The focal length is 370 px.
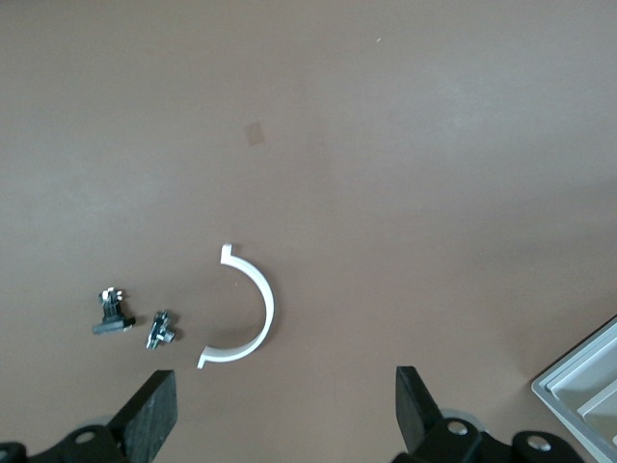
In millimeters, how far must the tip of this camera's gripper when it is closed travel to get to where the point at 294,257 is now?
393

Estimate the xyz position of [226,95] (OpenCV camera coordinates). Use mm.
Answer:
(-121, -200, 529)

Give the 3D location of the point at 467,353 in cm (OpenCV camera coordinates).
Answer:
(23.7, 17.9, 56.5)

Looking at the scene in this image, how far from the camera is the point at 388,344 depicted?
0.568 metres

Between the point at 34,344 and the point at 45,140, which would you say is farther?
the point at 34,344

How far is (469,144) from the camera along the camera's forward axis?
1.721 feet

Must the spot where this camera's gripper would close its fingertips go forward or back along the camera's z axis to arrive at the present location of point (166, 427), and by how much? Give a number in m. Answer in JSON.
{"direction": "back", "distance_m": 0.023}

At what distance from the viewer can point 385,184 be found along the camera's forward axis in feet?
1.761

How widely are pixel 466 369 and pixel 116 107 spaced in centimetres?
65.1

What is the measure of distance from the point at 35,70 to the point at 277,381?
581 mm

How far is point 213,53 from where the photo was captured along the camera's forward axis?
1.712ft

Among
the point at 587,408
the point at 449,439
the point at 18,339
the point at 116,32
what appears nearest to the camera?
the point at 449,439

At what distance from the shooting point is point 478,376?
1.867ft

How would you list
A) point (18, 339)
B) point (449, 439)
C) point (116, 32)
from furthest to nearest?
point (18, 339), point (116, 32), point (449, 439)

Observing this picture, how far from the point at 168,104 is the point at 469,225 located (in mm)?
468

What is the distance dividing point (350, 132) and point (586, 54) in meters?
0.335

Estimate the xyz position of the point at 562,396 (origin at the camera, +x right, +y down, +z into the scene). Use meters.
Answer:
(0.362, 0.233, 0.534)

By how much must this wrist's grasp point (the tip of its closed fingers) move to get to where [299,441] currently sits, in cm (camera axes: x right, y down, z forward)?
(-0.9, 26.7, 43.1)

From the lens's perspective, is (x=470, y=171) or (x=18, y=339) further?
(x=18, y=339)

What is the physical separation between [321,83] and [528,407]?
1.899 ft

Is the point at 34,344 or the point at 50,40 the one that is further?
the point at 34,344

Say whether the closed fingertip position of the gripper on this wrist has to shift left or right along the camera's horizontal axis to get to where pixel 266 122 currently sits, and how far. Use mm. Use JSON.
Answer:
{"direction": "left", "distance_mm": 54}

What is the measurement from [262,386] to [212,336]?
0.366 feet

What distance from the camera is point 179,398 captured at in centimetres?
59.3

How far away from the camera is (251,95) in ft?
1.731

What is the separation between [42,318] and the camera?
0.584 m

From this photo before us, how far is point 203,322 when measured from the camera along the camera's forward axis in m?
0.575
